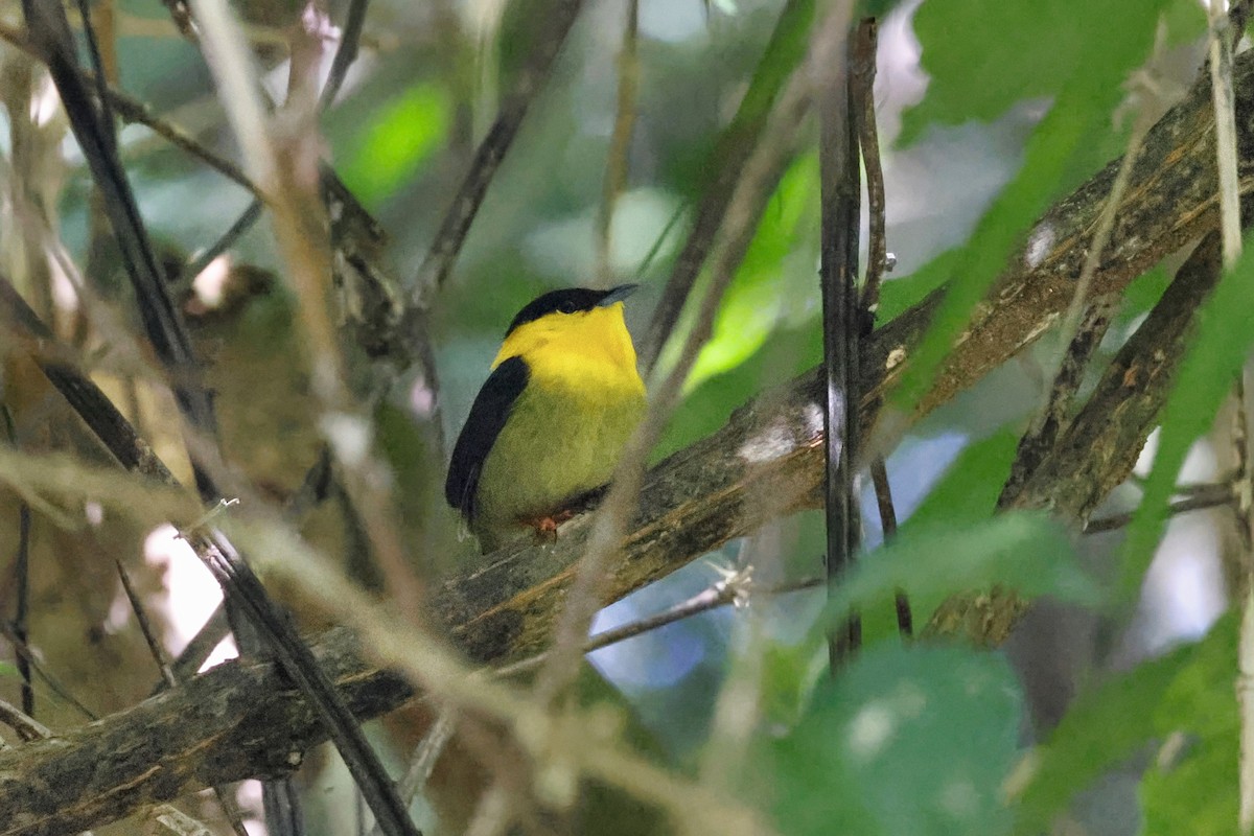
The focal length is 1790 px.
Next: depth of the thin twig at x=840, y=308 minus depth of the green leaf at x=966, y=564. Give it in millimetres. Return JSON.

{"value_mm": 186}

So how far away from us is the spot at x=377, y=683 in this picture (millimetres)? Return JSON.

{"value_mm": 720}

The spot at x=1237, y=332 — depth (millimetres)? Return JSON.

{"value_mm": 480}

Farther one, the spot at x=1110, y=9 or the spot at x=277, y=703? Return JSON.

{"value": "spot at x=277, y=703"}

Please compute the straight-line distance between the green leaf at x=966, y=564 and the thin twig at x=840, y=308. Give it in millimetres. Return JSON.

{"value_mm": 200}

